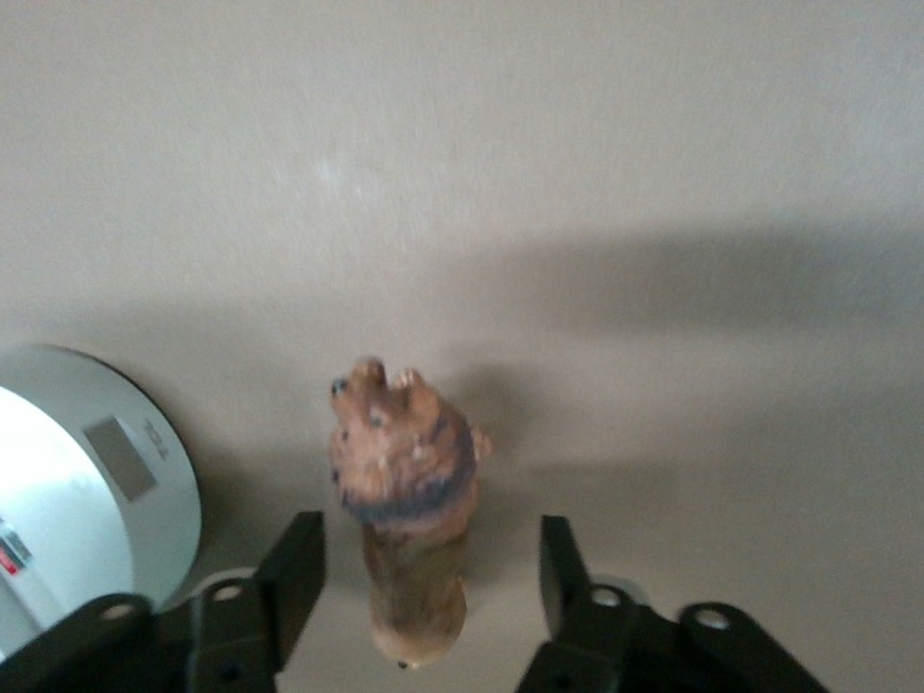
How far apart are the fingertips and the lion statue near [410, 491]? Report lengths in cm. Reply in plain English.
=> The separation between the fingertips and the lion statue near [410, 491] measures 5.3 centimeters.
